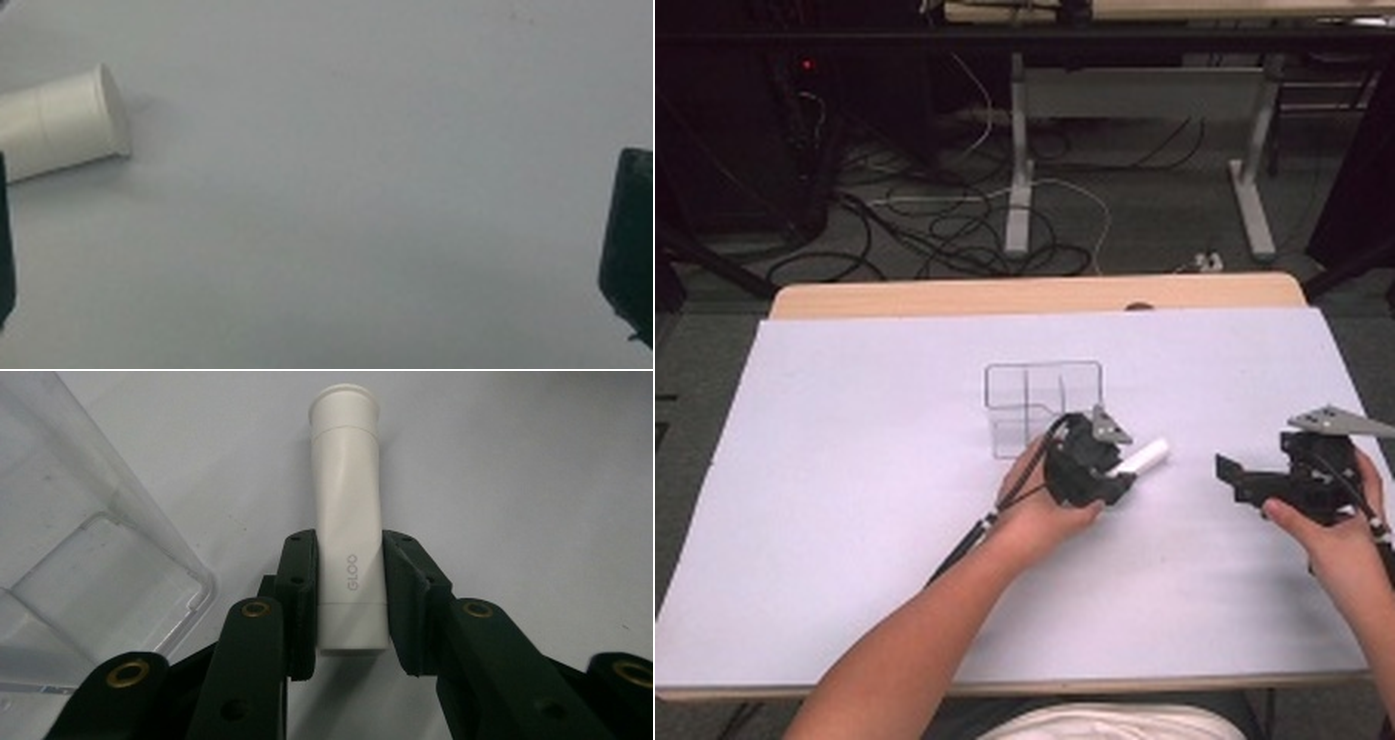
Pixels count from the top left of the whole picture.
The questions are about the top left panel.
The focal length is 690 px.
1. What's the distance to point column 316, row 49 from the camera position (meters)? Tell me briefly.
The camera is separated from point column 316, row 49 by 0.217 m.
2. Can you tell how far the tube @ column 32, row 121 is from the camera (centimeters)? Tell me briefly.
The tube @ column 32, row 121 has a depth from the camera of 17.2 cm.
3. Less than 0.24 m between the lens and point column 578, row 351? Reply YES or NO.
YES
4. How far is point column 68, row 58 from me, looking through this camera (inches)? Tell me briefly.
From the lens, point column 68, row 58 is about 8.6 in away.
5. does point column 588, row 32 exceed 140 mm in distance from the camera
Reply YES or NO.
YES
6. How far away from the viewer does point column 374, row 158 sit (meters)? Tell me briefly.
Point column 374, row 158 sits 0.192 m from the camera.
